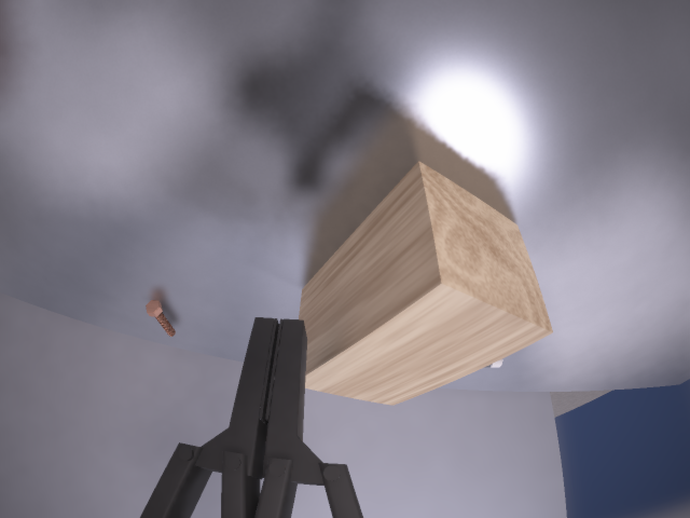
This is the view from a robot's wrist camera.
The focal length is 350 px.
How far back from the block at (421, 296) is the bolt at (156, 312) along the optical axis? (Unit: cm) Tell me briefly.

10.3cm more distance.

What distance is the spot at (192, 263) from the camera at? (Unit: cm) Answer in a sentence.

The camera is 16.6cm from the spot at (192, 263).

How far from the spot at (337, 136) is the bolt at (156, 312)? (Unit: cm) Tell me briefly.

Around 15.7cm, point to point.

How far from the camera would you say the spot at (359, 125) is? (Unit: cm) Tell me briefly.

About 10.7cm.

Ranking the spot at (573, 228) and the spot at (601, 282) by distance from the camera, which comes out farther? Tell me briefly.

Farther: the spot at (601, 282)

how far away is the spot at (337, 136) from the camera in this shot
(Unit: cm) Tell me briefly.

Estimated at 11.0cm.

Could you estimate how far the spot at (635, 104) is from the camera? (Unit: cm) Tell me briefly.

Around 8.6cm.

